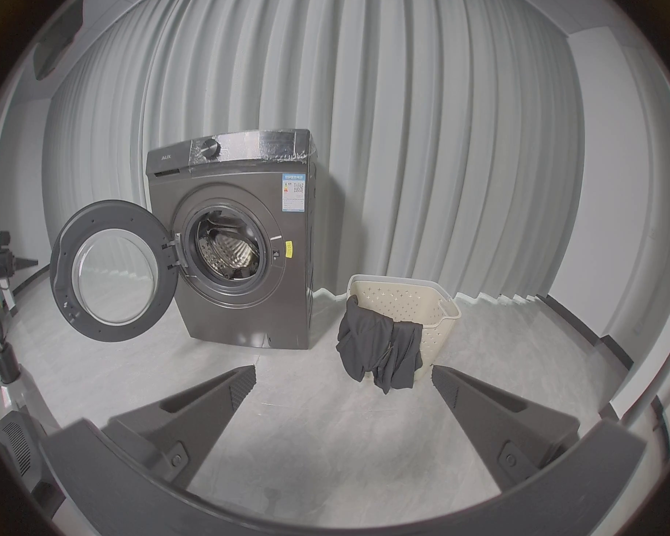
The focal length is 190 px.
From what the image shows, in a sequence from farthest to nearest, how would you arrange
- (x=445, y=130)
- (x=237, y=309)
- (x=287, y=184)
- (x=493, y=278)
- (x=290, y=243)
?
(x=493, y=278), (x=445, y=130), (x=237, y=309), (x=290, y=243), (x=287, y=184)

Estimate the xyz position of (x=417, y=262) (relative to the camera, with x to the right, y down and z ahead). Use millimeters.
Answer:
(541, -39, 1185)

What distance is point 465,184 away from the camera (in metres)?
0.96

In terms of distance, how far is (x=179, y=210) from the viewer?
53.9 cm

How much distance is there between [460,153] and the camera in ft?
2.76

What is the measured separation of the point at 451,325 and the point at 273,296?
0.63 m

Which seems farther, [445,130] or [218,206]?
[445,130]

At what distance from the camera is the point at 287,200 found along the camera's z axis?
0.54m

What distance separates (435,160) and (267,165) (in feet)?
3.06

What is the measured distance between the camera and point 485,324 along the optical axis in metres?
1.02

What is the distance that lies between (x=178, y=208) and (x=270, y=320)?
54.5 cm

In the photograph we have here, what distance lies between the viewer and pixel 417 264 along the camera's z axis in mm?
1186

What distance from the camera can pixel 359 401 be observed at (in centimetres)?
60.9

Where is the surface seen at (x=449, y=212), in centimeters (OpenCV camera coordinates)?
(67.7, -33.2, 99.8)

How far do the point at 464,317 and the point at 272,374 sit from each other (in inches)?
47.25

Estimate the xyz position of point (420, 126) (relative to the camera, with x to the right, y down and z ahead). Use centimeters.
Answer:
(45.1, -76.2, 82.2)

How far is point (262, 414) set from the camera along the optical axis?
53.3 cm

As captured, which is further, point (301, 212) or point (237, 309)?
point (237, 309)

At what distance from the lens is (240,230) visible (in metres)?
0.86

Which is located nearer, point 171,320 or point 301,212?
point 301,212

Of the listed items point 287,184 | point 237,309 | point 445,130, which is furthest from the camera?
point 445,130

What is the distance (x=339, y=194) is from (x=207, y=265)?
2.445 ft

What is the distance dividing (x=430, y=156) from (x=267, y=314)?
1.12m
